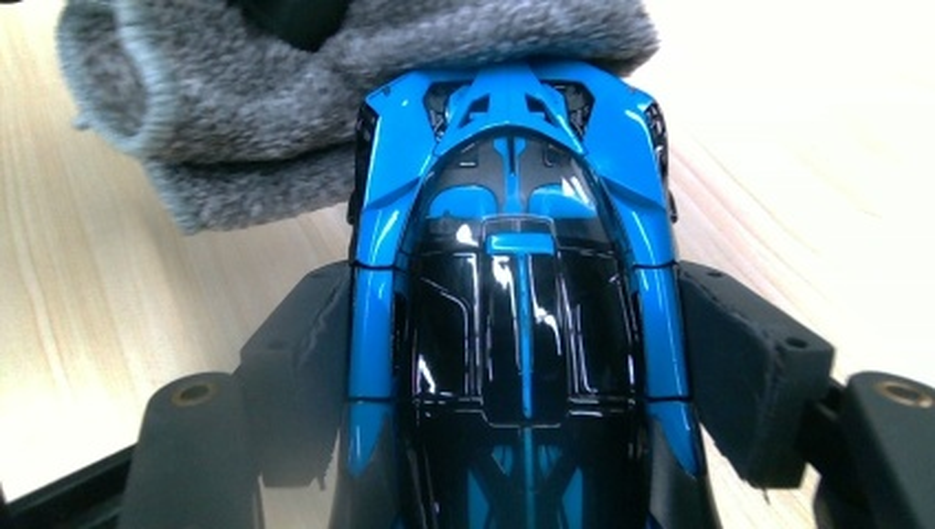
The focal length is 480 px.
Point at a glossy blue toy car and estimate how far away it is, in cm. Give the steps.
Pixel: (521, 424)
Edge pixels: (353, 294), (675, 294)
Apparent size = 675 - 353 = 322 px
Real size ~ 5.4 cm
Depth = focal length * real size / apparent size = 480 * 5.4 / 322 = 8.0 cm
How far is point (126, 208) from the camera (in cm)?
21.7
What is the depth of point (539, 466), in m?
0.077
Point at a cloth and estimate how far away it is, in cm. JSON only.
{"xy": [219, 104], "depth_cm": 11.1}
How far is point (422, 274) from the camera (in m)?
0.083
